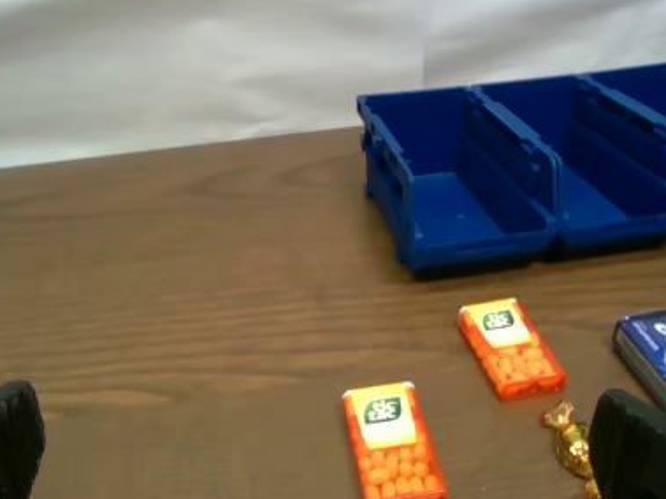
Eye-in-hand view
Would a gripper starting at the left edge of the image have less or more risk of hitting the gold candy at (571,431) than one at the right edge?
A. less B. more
A

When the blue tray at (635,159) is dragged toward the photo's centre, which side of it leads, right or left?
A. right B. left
B

